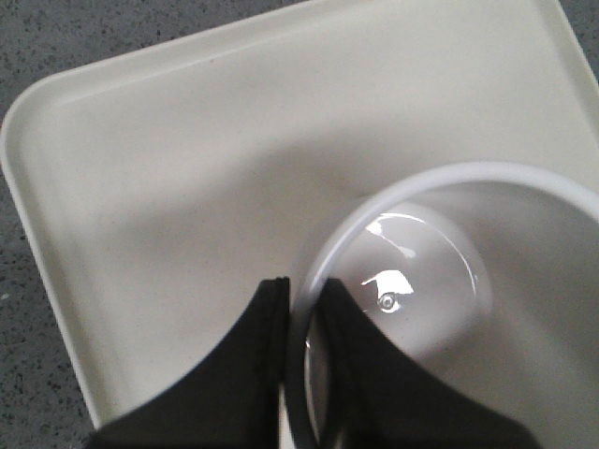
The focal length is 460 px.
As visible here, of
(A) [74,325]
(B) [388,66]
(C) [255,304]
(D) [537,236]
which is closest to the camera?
(C) [255,304]

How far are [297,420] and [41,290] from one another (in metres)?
0.15

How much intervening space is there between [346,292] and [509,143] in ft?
0.61

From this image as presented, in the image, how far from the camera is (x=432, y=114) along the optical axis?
0.807 feet

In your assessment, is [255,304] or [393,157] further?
[393,157]

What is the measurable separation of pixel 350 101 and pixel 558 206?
0.445 ft

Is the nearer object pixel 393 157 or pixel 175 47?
pixel 175 47

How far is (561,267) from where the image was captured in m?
0.14

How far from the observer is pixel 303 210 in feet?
0.74

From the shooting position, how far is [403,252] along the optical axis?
0.17m

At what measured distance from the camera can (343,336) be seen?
0.09 metres

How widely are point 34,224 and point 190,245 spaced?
6.5 centimetres

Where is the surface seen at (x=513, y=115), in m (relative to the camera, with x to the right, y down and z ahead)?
(0.117, -0.050, 0.255)

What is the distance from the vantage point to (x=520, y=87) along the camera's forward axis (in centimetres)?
25.8

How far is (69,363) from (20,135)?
101mm

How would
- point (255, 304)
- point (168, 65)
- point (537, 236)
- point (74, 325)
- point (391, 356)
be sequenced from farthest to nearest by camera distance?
point (168, 65) > point (74, 325) > point (537, 236) > point (255, 304) > point (391, 356)

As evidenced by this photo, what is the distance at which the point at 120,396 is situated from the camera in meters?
0.20

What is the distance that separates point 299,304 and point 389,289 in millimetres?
77

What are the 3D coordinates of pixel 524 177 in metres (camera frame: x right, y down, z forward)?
(0.053, -0.007, 0.110)

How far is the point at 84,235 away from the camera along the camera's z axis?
0.677 feet

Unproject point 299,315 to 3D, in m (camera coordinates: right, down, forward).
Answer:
(0.000, 0.025, 0.105)

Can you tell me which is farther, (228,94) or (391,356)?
(228,94)

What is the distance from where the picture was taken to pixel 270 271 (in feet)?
0.72
